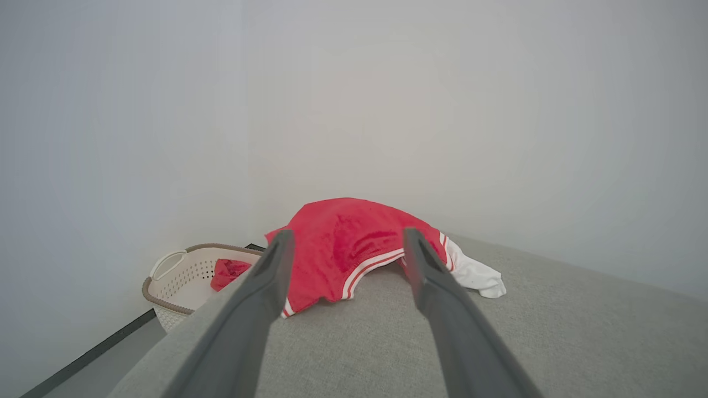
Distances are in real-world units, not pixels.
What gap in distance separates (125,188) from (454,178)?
69.9 cm

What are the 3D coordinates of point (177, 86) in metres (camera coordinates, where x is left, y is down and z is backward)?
(0.388, -0.232, -0.585)

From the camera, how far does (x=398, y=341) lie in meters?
0.255

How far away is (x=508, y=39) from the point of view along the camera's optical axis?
0.499 meters

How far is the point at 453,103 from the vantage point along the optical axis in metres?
0.572

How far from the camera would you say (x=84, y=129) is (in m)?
0.439

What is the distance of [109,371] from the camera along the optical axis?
1.589 feet

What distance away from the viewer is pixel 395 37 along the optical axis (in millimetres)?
559

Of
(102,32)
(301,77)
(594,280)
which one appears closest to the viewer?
(594,280)

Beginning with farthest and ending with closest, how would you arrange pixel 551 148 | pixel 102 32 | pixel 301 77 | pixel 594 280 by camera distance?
pixel 301 77
pixel 551 148
pixel 102 32
pixel 594 280

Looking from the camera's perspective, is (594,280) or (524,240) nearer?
(594,280)

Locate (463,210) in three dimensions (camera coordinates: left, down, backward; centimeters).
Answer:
(-26.8, 4.7, -65.2)

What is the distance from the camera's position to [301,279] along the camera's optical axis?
0.950 ft

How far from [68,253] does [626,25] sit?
1.057 m

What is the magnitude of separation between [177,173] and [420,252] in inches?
27.60

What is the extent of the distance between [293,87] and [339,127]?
156mm

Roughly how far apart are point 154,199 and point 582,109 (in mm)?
906

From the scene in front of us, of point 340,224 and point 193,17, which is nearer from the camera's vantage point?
point 340,224

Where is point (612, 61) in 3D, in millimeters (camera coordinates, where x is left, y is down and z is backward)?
(-471, -235, -460)

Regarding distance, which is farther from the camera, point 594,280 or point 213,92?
point 213,92

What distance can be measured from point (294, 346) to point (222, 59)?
27.65 inches

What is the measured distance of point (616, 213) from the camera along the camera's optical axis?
1.788 feet

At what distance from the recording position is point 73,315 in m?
0.462
